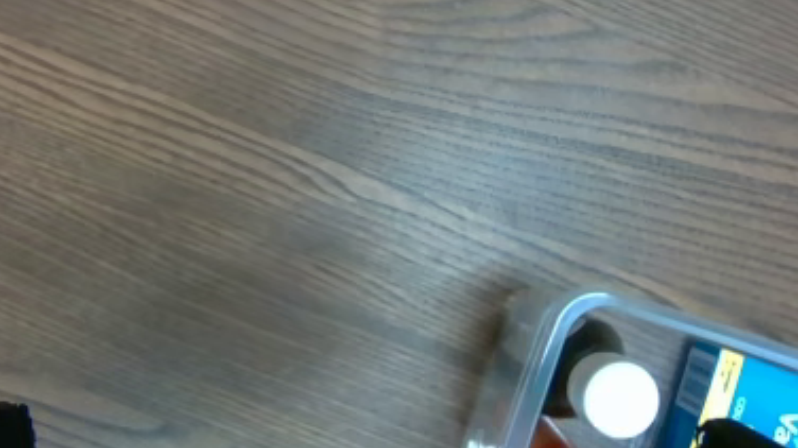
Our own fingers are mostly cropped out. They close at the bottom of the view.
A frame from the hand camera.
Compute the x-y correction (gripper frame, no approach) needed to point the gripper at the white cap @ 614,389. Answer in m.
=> Move 0.097 m to the right and 0.108 m down.
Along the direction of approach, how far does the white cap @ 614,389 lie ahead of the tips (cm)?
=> Looks like 13.2 cm.
